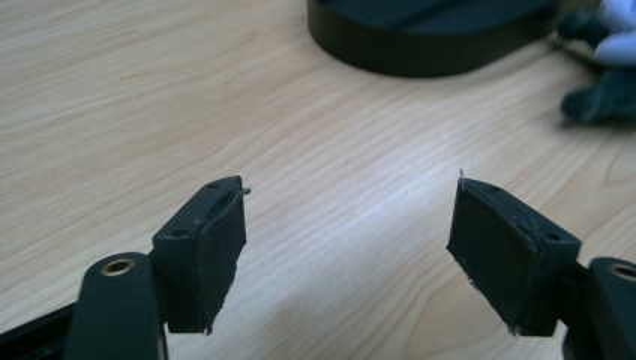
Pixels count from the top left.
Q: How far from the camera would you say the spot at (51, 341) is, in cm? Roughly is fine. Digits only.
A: 6
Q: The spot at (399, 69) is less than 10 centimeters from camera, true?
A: Nope
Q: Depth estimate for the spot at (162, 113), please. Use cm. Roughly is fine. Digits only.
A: 19
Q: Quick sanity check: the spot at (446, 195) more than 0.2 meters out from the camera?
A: Nope
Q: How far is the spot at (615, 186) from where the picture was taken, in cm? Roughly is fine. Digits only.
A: 15
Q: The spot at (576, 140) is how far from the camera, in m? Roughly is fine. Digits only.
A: 0.17
